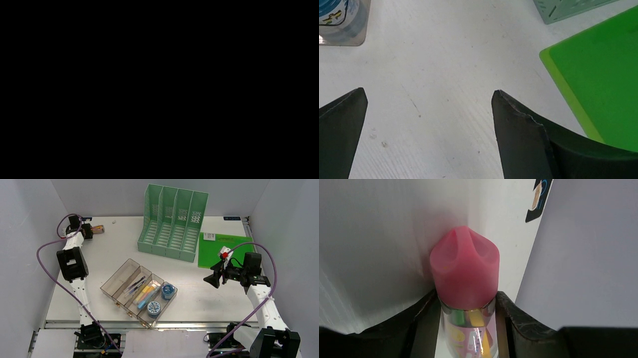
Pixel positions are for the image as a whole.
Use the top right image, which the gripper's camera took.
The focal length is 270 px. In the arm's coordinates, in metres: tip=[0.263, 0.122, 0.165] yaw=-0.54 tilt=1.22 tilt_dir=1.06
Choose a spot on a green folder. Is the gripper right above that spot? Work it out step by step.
Green folder: pixel (613, 76)
Spot straight below the gripper: (442, 127)
Offset right in the image: about 0.185 m
Offset up in the image: about 0.054 m
Image right, in the arm's axes = (cos(yaw), sin(yaw)) = (cos(-0.54), sin(-0.54)) = (0.858, -0.514)
Image up, in the arm's axes = (-sin(yaw), cos(yaw)) = (0.514, 0.858)
Move = offset right * image right + offset up * image up = 0.185 * (0.858, -0.514) + 0.054 * (0.514, 0.858) = (0.186, -0.049) m
Goal = tip + move = (0.263, 0.122) + (0.186, -0.049) = (0.449, 0.073) m
Length of the move = sqrt(0.186^2 + (-0.049)^2) = 0.192 m
Lined up (within 0.02 m)? 0.192 >= 0.02, so no
